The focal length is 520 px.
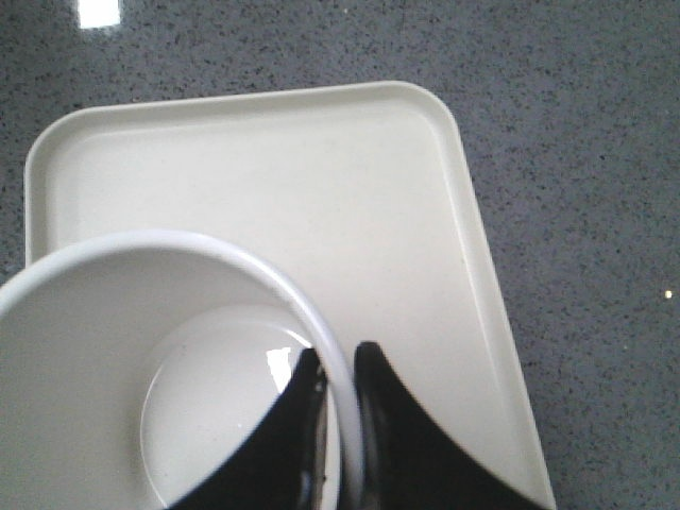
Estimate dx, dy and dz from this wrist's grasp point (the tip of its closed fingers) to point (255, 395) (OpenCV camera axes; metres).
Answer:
(-0.028, 0.015, 0.045)

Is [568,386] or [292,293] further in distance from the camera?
[568,386]

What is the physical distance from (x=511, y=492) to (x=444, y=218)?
8.82 inches

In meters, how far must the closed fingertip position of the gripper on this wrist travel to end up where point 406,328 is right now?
0.150

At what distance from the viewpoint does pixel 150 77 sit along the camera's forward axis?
0.291 metres

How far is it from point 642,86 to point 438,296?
189 millimetres

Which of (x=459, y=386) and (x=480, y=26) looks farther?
(x=480, y=26)

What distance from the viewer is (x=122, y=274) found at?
0.128 meters

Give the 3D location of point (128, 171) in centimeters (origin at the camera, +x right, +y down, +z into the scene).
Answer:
(-10.8, -3.7, 27.2)

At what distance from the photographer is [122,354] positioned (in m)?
0.150

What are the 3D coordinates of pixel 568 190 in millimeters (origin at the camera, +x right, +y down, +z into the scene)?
(130, -29, 296)

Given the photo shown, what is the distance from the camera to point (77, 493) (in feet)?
0.440

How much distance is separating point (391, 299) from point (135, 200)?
5.51 inches

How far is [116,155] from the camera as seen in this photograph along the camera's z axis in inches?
10.78

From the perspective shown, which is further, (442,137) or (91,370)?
(442,137)

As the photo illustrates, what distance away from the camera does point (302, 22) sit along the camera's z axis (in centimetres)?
31.1

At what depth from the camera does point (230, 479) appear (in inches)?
2.62

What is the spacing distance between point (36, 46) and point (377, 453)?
30.8 centimetres

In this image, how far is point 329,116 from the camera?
29.2cm

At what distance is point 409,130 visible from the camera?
0.294 meters

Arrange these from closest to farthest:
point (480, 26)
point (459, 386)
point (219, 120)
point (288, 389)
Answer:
point (288, 389) → point (459, 386) → point (219, 120) → point (480, 26)

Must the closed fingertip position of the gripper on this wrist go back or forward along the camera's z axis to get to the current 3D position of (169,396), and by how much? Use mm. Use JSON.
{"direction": "forward", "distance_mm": 45}

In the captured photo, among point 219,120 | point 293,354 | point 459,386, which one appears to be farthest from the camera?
point 219,120

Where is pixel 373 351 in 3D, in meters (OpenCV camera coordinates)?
(0.008, 0.023, 0.109)

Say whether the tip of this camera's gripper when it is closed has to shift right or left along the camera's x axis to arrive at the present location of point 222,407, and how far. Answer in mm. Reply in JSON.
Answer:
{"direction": "left", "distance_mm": 38}

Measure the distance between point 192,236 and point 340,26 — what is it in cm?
23.7
